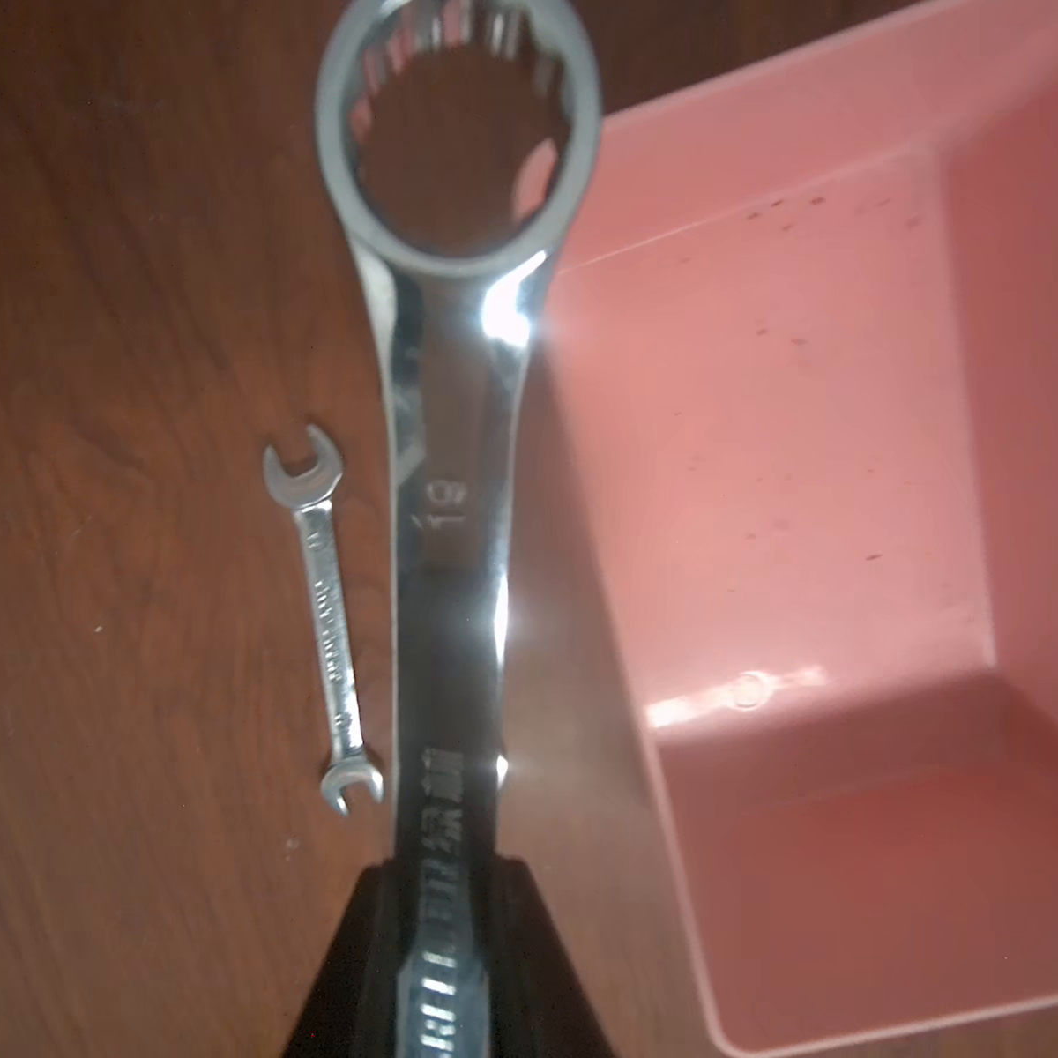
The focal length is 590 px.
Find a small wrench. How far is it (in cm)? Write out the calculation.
Location: (333, 623)
Edges: (304, 472), (361, 785)
Size in the image = √((361 - 304)² + (785 - 472)²) = 318 px
Physical size ≈ 13.1 cm
Depth = focal length × physical size / size in the image = 590 × 13.1 / 318 = 24.3 cm
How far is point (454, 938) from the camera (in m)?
0.07
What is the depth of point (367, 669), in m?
0.26
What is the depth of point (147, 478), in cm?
24.5
